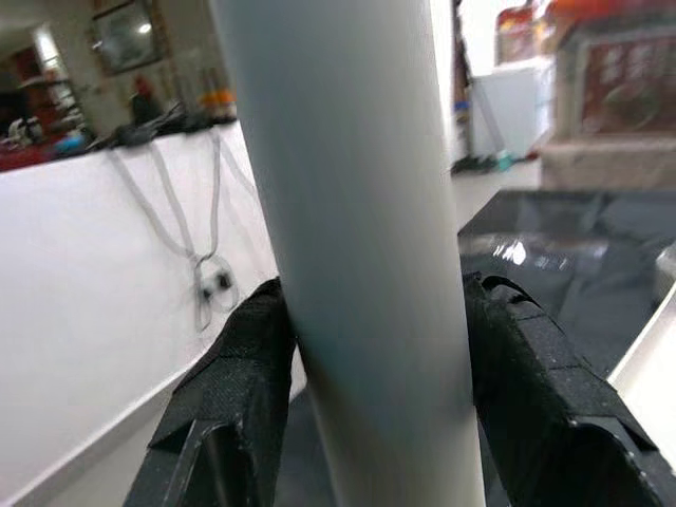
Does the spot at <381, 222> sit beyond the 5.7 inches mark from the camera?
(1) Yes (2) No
(2)
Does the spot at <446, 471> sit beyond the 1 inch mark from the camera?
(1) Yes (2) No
(1)
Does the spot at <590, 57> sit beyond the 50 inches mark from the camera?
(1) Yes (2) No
(2)
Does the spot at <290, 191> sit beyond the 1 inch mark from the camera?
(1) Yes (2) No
(1)
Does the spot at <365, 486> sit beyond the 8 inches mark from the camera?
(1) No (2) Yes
(1)
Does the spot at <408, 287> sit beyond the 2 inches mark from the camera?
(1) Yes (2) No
(1)
